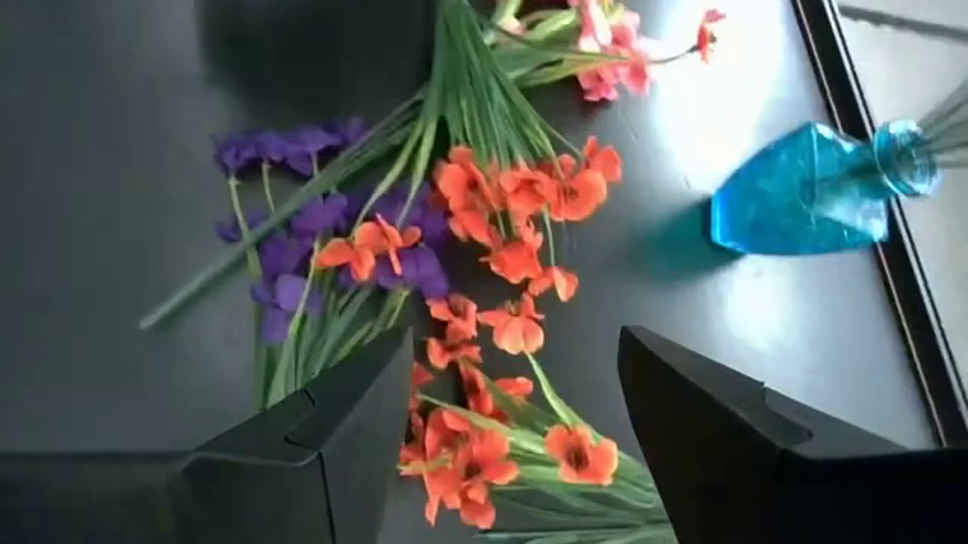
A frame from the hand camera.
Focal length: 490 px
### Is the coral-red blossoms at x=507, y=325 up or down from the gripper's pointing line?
down

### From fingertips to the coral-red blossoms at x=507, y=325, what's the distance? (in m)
0.129 m

